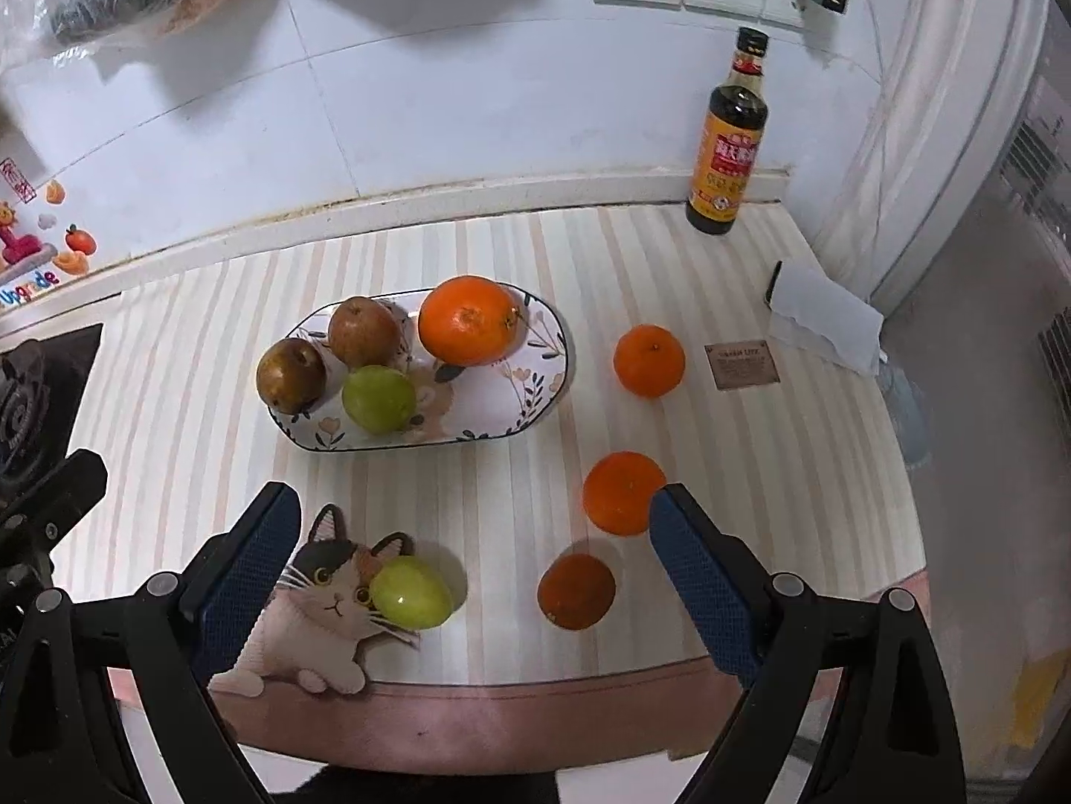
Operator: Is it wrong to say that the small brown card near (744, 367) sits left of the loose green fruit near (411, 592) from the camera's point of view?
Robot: yes
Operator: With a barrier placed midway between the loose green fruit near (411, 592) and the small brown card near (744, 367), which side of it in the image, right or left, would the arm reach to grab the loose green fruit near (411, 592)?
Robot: left
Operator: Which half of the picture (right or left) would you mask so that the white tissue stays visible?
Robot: left
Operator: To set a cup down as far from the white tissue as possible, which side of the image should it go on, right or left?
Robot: left
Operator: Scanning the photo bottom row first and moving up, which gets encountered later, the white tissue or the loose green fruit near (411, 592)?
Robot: the white tissue
